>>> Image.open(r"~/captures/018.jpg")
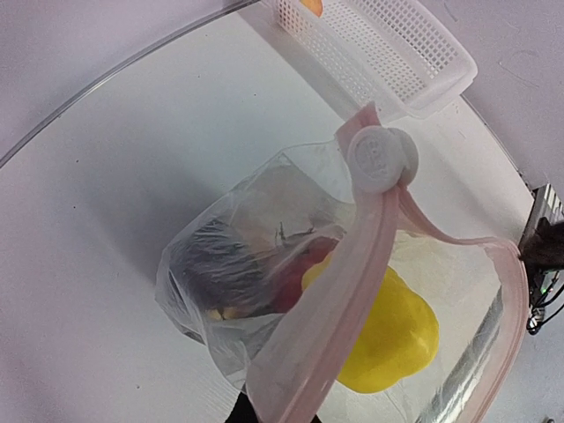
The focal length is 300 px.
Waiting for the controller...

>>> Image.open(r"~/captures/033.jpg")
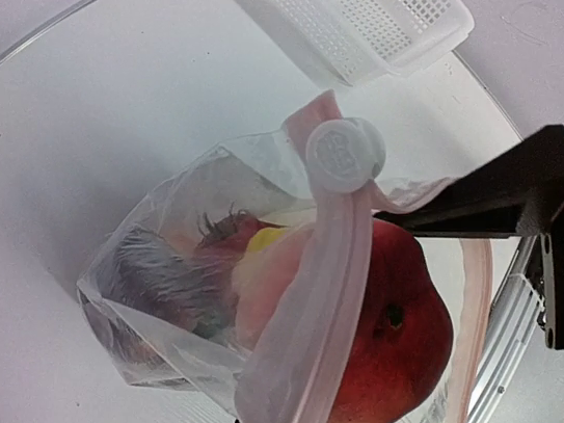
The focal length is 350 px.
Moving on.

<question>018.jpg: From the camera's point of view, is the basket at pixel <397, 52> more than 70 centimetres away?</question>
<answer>No.</answer>
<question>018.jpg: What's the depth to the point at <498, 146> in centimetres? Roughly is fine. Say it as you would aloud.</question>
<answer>Fifty-two centimetres.</answer>
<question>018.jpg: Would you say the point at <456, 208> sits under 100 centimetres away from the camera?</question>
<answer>Yes.</answer>
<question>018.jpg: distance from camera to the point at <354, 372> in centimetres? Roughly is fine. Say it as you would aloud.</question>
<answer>Fifteen centimetres.</answer>
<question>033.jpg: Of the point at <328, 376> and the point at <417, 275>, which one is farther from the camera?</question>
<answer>The point at <417, 275>.</answer>
